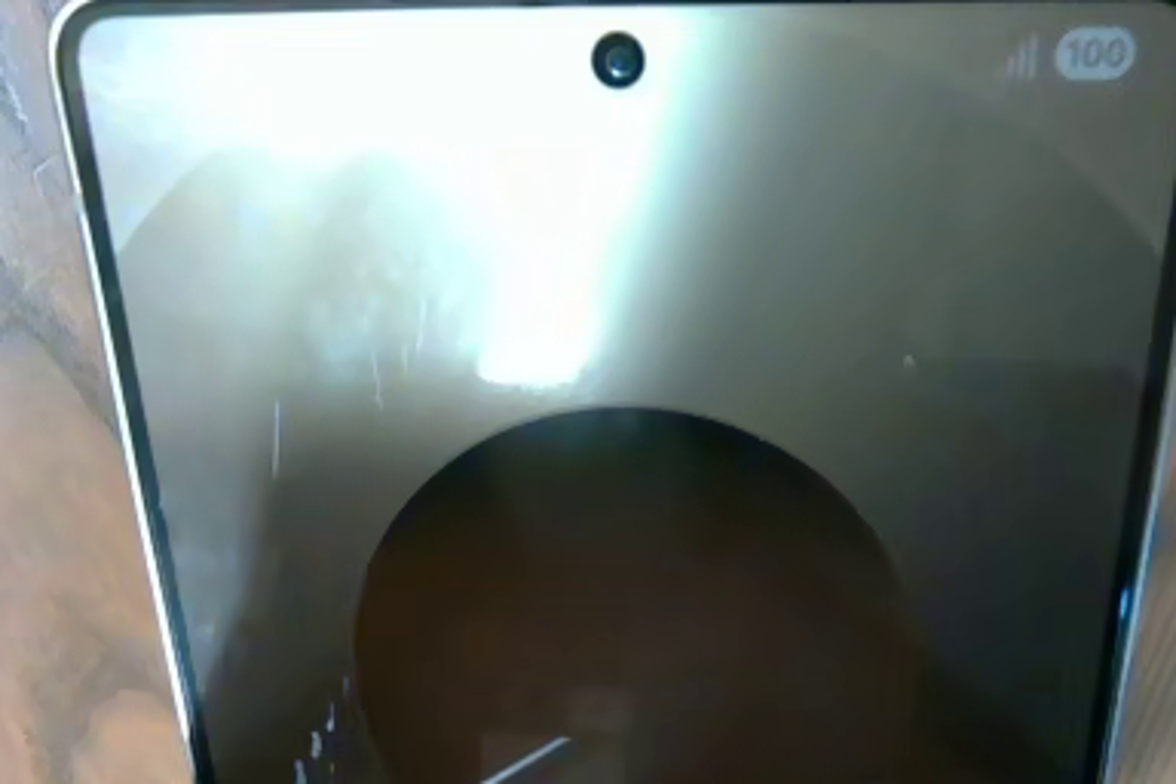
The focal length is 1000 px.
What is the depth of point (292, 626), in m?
0.082
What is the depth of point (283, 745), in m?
0.086
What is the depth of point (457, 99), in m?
0.070
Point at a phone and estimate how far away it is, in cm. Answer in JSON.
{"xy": [644, 283], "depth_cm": 7.4}
